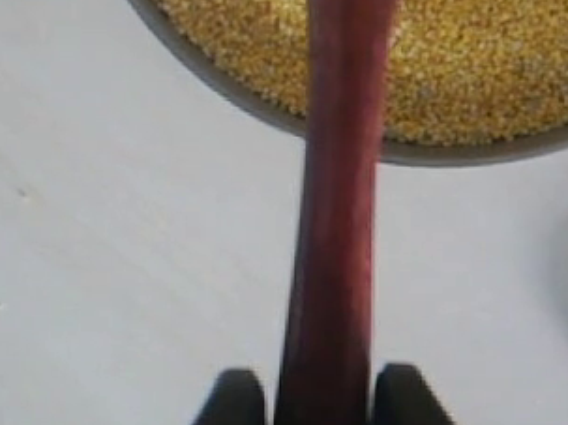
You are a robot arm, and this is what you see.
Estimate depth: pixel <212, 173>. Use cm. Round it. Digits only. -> 26
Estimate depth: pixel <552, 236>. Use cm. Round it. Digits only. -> 26
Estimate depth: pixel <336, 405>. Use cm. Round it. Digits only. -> 10
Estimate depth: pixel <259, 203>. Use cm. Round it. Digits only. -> 27
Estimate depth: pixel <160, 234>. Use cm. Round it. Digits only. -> 27
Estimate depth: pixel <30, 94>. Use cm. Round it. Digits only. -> 26
